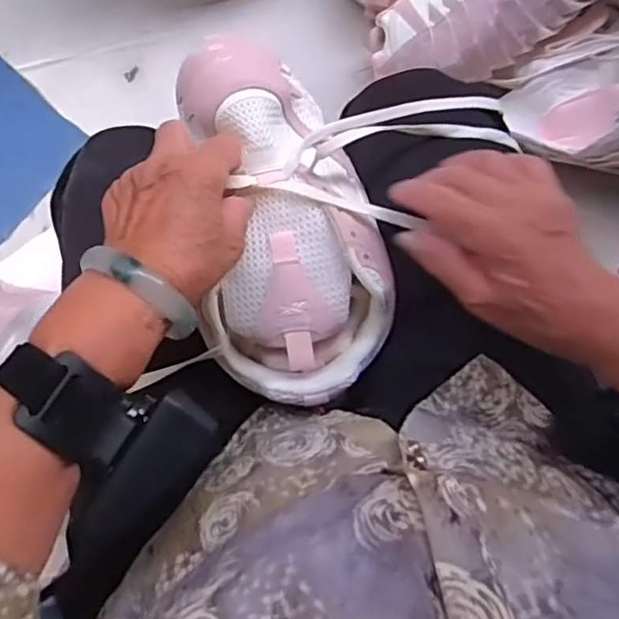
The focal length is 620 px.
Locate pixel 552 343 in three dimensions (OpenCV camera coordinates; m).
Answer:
(0.119, 0.011, 0.346)

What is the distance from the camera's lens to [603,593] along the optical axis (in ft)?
0.83

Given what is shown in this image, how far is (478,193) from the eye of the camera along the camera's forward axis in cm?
35.0

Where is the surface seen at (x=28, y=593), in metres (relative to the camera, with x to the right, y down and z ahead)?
(-0.115, 0.109, 0.268)

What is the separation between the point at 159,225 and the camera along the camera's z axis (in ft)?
1.00

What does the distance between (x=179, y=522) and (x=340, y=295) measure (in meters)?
0.16

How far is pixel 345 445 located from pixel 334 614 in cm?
13.1

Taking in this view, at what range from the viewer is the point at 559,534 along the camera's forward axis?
26.4 centimetres

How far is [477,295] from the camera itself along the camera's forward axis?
35.2cm

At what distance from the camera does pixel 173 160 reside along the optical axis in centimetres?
31.5

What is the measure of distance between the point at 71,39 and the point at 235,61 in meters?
0.56

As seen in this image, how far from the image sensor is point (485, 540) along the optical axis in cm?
25.7

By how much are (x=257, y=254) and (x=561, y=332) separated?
0.550 feet

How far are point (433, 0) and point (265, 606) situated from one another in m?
0.74

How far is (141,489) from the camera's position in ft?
1.01

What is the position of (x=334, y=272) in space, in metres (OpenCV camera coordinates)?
(0.012, -0.027, 0.392)

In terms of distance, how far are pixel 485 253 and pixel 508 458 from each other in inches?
4.31

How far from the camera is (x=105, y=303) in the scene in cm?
28.4
